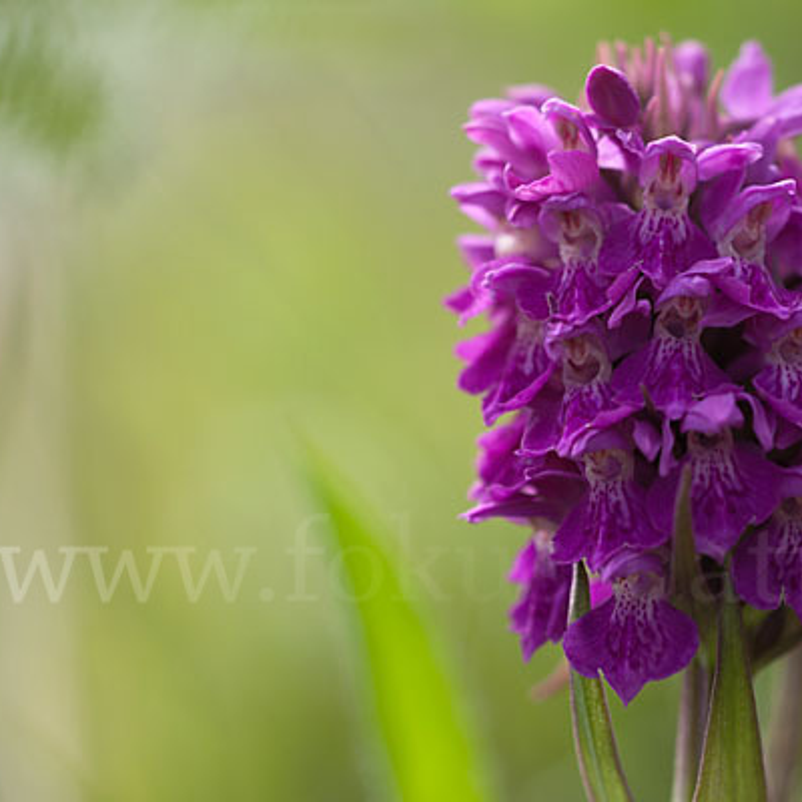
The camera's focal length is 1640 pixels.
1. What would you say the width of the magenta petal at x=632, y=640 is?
~0.4 inches.
